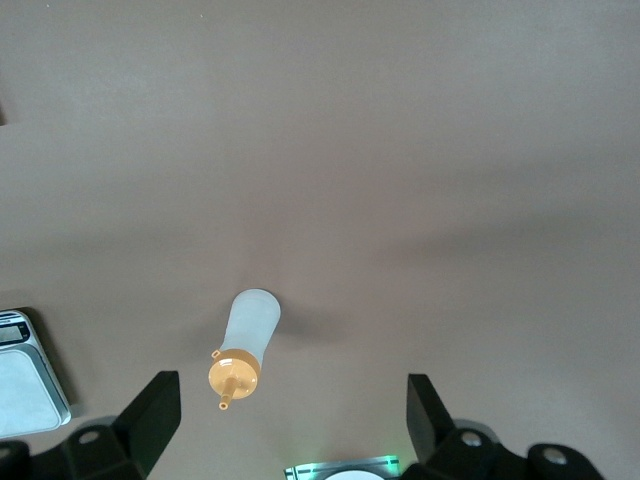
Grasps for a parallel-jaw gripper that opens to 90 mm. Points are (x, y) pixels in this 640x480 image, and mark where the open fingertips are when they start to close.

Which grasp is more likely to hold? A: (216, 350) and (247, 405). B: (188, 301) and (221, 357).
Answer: A

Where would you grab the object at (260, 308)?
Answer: [[203, 389], [264, 380]]

